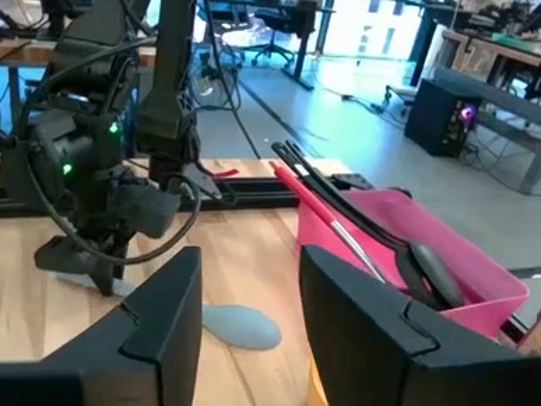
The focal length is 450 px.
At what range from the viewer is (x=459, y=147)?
11.832ft

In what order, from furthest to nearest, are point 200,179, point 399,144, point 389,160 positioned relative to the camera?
point 399,144 → point 389,160 → point 200,179

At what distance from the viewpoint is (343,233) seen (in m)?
0.58

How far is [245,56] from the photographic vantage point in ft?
16.43

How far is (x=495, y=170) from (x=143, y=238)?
335.8cm

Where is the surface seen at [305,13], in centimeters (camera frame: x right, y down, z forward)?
(34.8, -194.8, 469.1)

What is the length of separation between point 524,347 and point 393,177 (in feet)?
8.84

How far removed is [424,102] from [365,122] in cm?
51.5

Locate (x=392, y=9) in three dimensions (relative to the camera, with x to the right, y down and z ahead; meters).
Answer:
(1.307, -2.111, 5.073)

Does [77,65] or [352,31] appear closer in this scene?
[77,65]

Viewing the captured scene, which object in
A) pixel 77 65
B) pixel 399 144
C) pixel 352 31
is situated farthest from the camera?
pixel 352 31

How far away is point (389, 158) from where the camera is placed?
3.33m

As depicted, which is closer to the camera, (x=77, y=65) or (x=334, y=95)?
(x=77, y=65)

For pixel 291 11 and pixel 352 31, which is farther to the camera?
pixel 352 31

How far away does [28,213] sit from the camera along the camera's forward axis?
1.977ft

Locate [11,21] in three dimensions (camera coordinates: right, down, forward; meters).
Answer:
(-0.878, -0.617, 1.429)

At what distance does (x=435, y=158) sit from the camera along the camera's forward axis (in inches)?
137.26

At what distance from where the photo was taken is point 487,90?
3.51 metres

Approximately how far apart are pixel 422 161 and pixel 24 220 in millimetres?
3174

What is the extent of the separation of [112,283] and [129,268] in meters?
0.06

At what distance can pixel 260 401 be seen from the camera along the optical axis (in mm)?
437

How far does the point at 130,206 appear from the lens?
0.46 metres

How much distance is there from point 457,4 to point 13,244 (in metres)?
3.98
